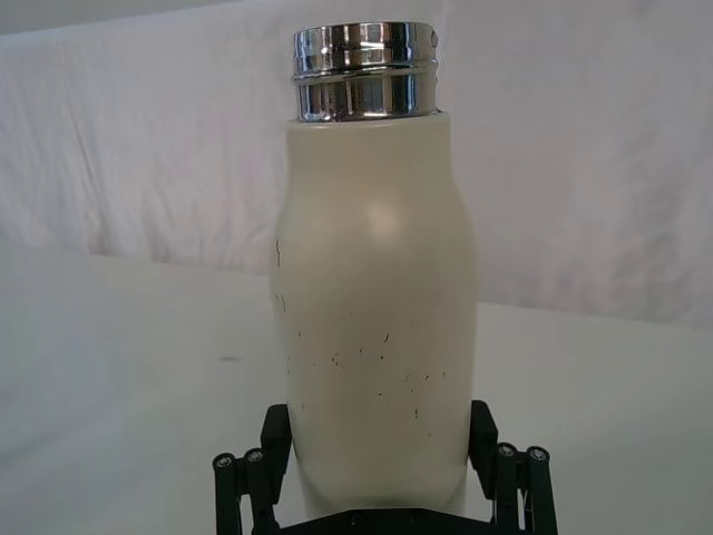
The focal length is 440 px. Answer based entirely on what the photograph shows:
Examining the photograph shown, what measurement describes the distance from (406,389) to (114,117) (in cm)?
64.8

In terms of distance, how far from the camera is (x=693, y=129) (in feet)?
1.243

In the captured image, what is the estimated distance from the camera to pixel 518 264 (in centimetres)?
47.8

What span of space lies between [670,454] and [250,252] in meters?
0.503

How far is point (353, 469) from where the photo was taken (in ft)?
0.457

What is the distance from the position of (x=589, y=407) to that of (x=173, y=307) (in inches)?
16.79

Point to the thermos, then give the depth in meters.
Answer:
[372,312], 0.118 meters

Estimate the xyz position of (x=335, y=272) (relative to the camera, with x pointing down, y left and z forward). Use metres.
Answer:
(-0.001, 0.006, 0.115)

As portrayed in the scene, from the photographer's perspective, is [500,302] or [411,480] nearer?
[411,480]

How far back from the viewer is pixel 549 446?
0.277m

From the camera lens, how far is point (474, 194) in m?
0.467

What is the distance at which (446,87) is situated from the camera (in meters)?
0.436

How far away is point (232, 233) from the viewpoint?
607 millimetres

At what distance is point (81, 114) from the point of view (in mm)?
626

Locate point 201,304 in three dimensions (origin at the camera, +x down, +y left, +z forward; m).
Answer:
(0.035, 0.183, 0.503)

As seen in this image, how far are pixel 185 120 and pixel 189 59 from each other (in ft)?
0.244

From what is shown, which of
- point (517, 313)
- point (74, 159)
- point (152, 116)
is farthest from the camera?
point (74, 159)

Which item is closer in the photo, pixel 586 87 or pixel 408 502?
pixel 408 502
